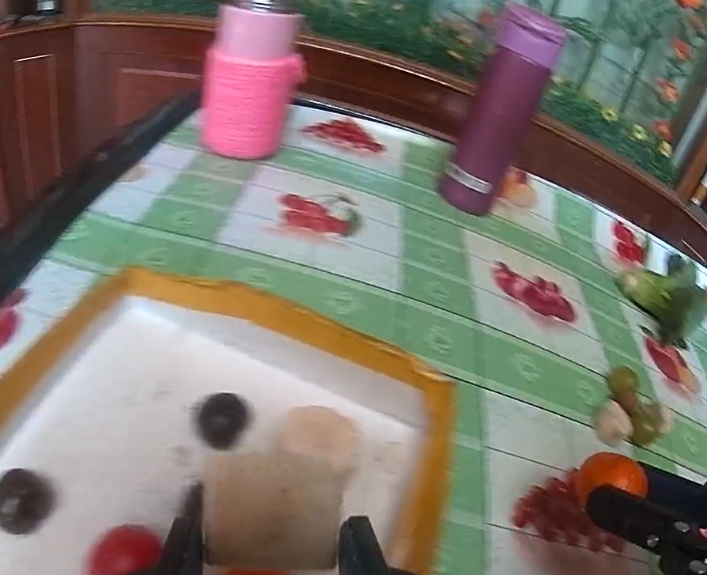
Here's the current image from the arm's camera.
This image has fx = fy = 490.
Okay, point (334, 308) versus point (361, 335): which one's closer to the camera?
Point (361, 335).
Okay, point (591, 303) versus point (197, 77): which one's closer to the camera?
Point (591, 303).
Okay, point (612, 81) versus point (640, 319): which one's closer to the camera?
Point (640, 319).
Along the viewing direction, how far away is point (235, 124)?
Around 41.3 cm.
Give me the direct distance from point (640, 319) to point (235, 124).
Around 44.9 cm.
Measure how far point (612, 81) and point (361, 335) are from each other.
Around 138.8 cm.
